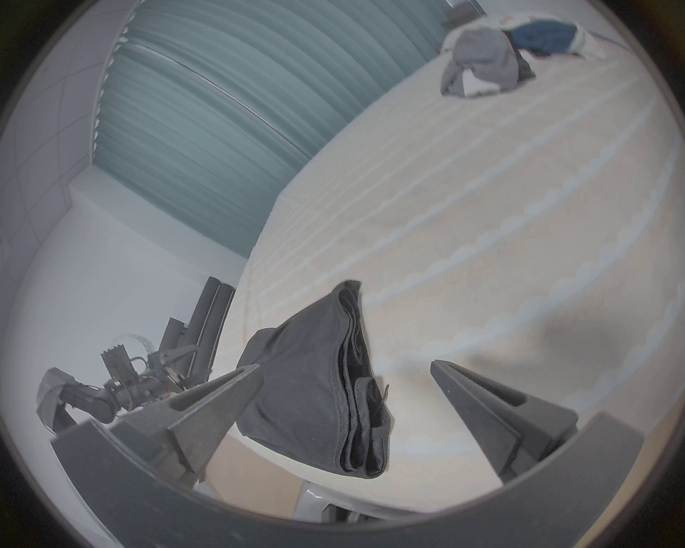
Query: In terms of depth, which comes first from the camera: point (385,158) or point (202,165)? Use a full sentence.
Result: In the comparison between point (385,158) and point (202,165), the closer to the camera is point (385,158).
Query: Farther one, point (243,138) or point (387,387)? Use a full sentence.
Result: Checking point (243,138) against point (387,387), the farther from the camera turns out to be point (243,138).
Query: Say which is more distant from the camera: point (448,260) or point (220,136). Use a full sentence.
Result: Comparing how far point (448,260) and point (220,136) are from the camera, the farther is point (220,136).
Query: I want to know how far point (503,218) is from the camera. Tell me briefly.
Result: The photo places point (503,218) at a depth of 0.140 m.
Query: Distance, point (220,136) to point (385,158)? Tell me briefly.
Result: The straight-line distance between point (220,136) and point (385,158) is 1.654 m.
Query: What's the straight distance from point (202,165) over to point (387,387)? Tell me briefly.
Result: The estimated distance from point (387,387) to point (202,165) is 2.134 m.
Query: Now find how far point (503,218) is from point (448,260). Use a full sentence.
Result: Measured in 3D, the distance from point (448,260) to point (503,218) is 0.071 m.
